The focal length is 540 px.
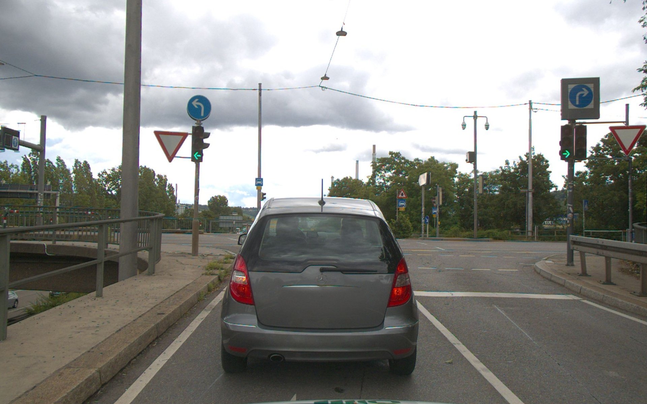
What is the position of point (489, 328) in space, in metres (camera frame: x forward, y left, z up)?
(6.92, -2.04, -1.57)

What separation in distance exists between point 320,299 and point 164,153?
9705 mm

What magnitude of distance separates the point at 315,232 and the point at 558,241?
133 ft

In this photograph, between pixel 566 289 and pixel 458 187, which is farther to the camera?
pixel 458 187

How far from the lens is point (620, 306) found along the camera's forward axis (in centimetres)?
865

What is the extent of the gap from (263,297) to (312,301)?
0.40 m

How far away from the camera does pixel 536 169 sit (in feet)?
157

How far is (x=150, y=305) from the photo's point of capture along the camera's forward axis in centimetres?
695

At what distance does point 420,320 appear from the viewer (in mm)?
4477

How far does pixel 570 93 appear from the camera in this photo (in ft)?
45.7

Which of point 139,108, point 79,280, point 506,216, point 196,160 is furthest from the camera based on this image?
point 506,216

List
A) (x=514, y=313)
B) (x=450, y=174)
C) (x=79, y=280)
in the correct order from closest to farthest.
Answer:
(x=514, y=313), (x=79, y=280), (x=450, y=174)

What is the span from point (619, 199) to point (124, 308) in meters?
46.4

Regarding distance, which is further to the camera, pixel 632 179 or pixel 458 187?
pixel 458 187

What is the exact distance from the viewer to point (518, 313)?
7.83 m

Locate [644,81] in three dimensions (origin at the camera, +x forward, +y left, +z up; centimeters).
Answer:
(1846, -1072, 378)

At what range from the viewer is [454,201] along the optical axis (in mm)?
53068

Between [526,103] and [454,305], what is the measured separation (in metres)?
41.8

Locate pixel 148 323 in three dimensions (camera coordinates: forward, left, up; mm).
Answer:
(6004, 1986, -1316)

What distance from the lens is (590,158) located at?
45.1 metres

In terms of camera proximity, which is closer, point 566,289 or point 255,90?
point 566,289

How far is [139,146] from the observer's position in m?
9.96

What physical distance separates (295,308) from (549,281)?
888cm
